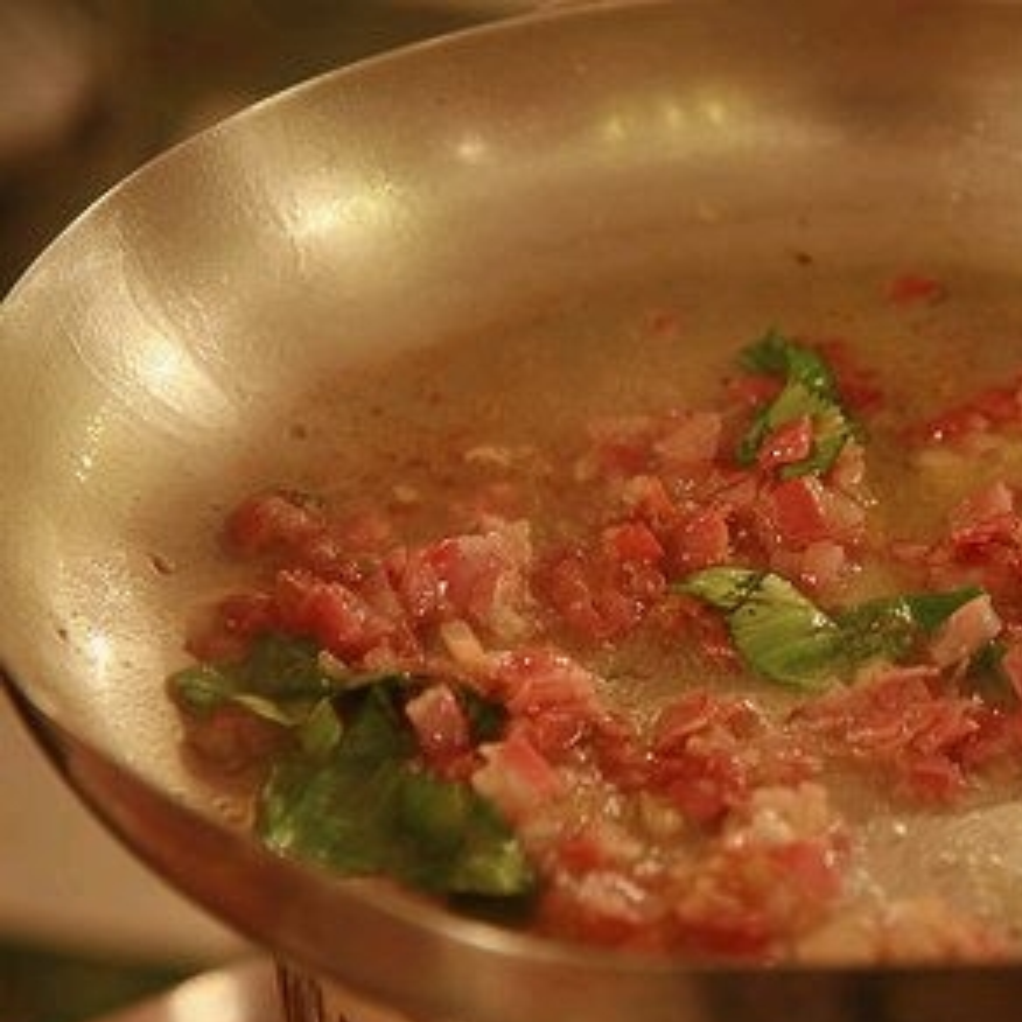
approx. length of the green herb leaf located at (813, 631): 0.045 m
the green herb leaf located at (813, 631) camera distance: 0.588 m
